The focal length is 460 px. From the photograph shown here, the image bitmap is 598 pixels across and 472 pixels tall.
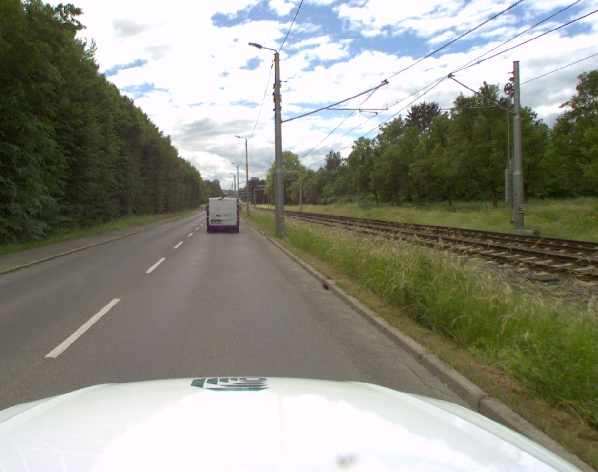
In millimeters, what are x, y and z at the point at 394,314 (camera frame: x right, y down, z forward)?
(1173, 990, 6412)

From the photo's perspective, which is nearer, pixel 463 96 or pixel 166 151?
pixel 463 96

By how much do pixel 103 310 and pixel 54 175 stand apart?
738 inches

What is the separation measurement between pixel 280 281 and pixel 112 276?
379 centimetres

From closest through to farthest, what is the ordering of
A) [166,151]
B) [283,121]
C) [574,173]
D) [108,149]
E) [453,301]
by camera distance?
[453,301] < [283,121] < [108,149] < [574,173] < [166,151]

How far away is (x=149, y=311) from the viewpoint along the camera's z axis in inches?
261

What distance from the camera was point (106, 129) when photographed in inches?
1192

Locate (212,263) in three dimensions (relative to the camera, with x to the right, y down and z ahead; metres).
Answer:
(-2.36, 0.72, 12.11)

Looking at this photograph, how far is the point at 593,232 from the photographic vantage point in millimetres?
21620

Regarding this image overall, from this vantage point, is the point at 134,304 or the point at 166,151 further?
the point at 166,151

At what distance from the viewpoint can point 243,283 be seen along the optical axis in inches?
356

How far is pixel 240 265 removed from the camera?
12.0 meters

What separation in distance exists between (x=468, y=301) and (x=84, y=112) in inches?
1011

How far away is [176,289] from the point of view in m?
8.36

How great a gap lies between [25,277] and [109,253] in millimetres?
4931

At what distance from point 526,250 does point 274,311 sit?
33.3 feet

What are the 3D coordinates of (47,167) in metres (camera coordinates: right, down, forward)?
(-12.14, -3.19, 20.40)

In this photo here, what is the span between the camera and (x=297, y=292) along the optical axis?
838 cm

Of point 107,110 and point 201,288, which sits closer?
point 201,288

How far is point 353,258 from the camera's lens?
9.60 m

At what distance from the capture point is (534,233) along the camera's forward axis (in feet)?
73.2

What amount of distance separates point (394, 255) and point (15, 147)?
48.6ft

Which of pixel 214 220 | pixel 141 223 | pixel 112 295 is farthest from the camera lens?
pixel 141 223
